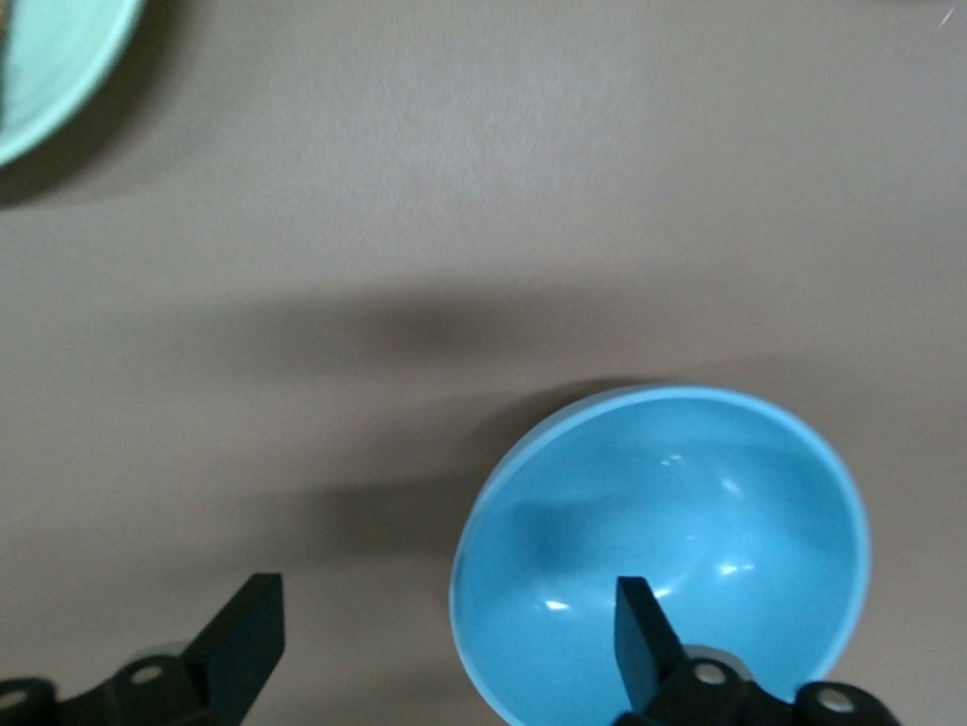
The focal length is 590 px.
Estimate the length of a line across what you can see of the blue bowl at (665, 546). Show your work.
True size ≈ 13.1 cm
Edge pixels: (450, 579), (866, 521)
Size in the image = √((866 − 450)² + (579 − 521)²) = 420 px
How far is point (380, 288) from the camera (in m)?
0.203
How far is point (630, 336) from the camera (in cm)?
21.5
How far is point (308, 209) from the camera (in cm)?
19.5
